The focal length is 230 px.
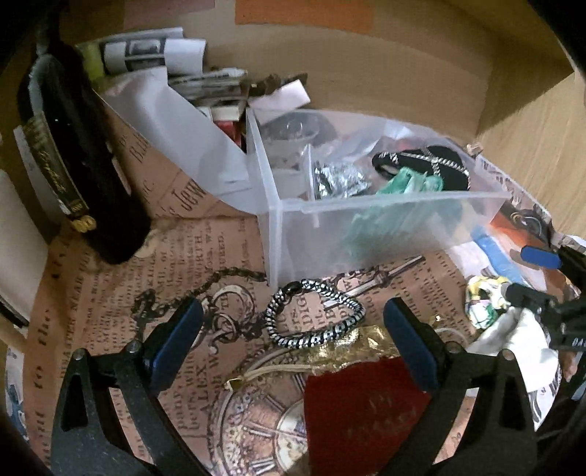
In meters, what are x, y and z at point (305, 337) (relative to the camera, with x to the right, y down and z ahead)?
(0.008, 0.061, 0.129)

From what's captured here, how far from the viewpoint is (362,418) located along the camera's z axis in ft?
0.276

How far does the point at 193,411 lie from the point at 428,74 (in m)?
0.527

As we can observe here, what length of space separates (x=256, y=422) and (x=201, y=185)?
201 millimetres

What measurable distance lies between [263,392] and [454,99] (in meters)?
0.539

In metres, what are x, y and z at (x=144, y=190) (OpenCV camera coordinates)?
(-0.141, -0.043, 0.176)

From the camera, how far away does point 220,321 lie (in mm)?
136

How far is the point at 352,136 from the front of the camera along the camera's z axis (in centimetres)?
25.7

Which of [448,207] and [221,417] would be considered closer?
[221,417]

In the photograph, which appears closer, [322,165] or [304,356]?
[304,356]

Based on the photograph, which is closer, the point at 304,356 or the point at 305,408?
the point at 305,408

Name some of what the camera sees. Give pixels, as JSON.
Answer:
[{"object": "braided bracelet", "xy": [315, 315]}]

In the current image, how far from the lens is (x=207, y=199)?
16.7 cm

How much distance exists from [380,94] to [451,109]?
0.584ft

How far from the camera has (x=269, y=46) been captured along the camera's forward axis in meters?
0.235

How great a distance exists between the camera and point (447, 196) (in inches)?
4.86

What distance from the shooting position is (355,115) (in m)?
0.222

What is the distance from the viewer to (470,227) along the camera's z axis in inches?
6.75
